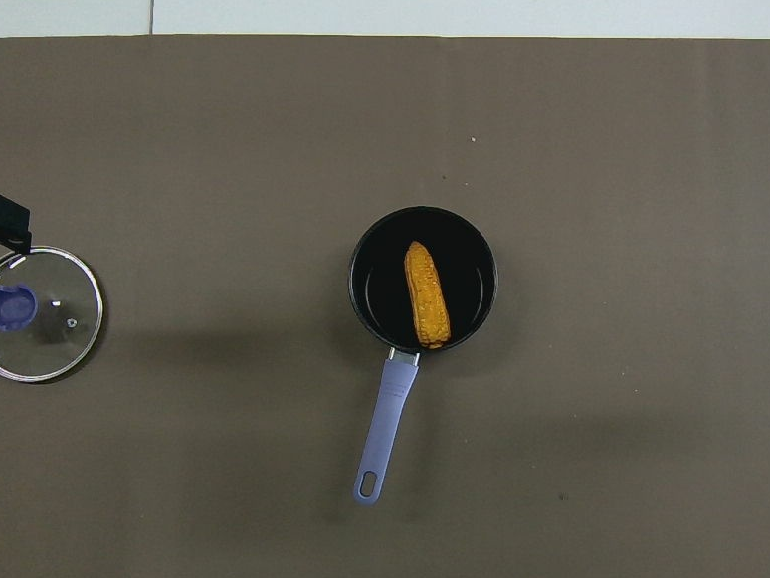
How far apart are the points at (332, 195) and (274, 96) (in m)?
0.153
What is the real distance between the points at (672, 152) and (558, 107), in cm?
15.7
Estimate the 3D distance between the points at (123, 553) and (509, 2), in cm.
85.5
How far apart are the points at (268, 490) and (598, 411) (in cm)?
41.9
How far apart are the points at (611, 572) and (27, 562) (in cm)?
70.1
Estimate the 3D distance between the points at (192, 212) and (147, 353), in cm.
18.8
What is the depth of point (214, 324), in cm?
85.7
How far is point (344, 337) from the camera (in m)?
0.856
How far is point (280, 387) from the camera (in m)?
0.848
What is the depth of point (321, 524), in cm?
83.4
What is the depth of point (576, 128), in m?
0.885
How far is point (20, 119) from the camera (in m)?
0.889
